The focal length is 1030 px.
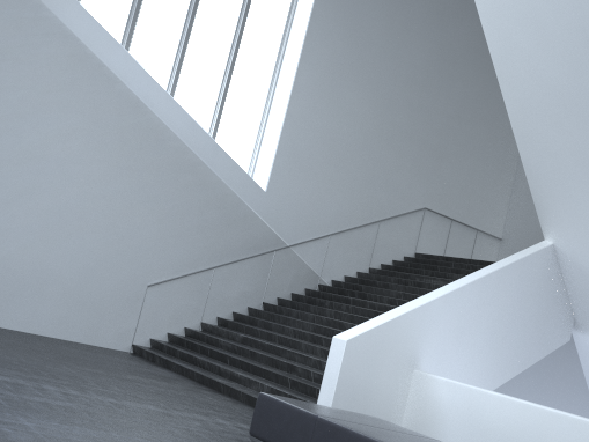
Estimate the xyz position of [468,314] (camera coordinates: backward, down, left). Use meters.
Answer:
(-15.77, 1.40, -2.62)

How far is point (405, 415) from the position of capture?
14584 millimetres

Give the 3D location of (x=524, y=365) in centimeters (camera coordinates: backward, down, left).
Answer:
(-1767, 242, -388)

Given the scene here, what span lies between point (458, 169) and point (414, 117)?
2.20 metres

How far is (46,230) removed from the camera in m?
17.6

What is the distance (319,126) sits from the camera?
22.0m

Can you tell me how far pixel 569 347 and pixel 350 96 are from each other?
7.81 metres

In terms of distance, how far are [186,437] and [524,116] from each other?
840cm

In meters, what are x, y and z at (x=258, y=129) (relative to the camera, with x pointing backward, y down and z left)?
(-21.48, -1.94, 0.76)

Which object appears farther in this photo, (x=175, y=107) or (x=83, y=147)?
(x=175, y=107)

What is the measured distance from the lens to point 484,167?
26.3 meters

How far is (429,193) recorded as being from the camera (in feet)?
81.5

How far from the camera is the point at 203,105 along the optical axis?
20.4 m

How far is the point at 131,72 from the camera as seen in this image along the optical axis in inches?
724

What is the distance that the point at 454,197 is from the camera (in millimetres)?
25535

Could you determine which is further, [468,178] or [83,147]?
[468,178]

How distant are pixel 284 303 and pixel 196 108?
4.45m

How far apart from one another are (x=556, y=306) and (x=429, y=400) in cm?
510

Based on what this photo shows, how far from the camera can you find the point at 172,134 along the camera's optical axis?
1922 centimetres

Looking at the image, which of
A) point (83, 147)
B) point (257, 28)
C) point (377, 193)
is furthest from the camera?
point (377, 193)

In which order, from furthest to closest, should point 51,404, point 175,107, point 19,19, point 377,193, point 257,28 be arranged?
point 377,193 > point 257,28 > point 175,107 > point 19,19 > point 51,404

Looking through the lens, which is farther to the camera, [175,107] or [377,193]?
[377,193]

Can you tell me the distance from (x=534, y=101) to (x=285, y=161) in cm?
704
